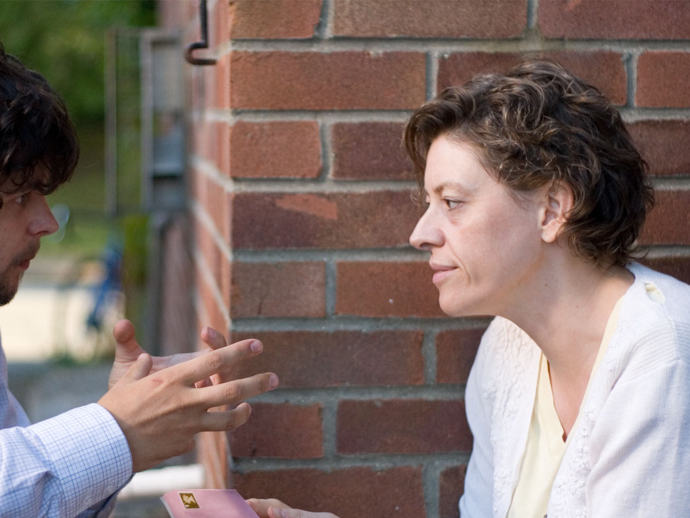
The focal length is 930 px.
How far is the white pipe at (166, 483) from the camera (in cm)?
339.5
